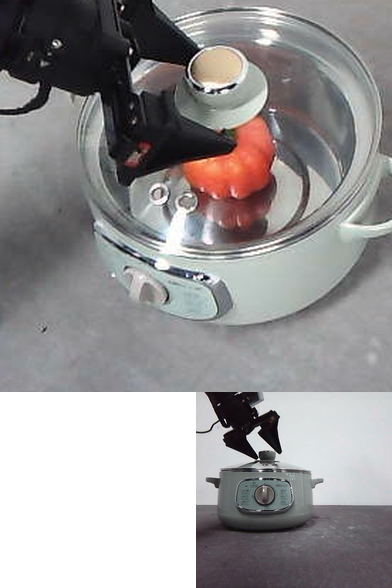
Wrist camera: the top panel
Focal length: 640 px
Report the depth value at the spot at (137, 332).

About 55.8 cm from the camera.

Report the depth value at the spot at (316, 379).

About 51.5 cm from the camera.

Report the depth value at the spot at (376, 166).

About 46.9 cm from the camera.

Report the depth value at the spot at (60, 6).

About 35.8 cm from the camera.

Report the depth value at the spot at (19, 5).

About 35.3 cm from the camera.

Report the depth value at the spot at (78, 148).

About 50.8 cm from the camera.

